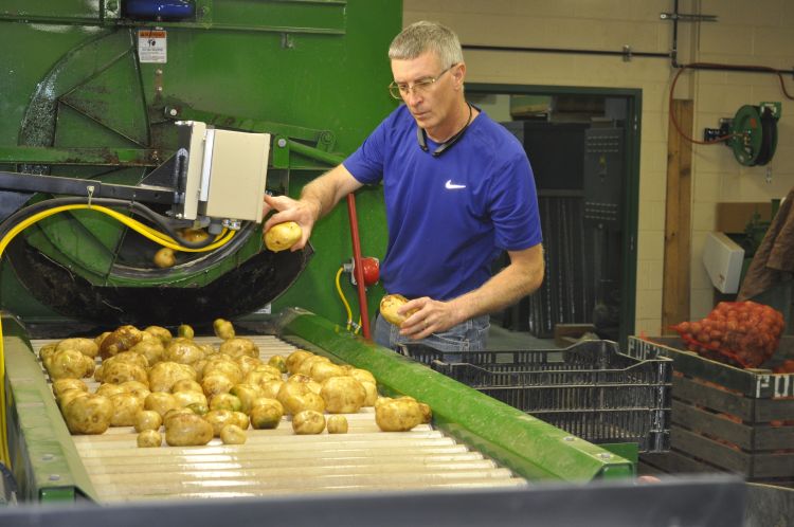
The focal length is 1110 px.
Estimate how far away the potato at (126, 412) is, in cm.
227.1
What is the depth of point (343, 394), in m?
2.418
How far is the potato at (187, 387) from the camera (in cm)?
243.4
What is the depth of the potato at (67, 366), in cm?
263.5
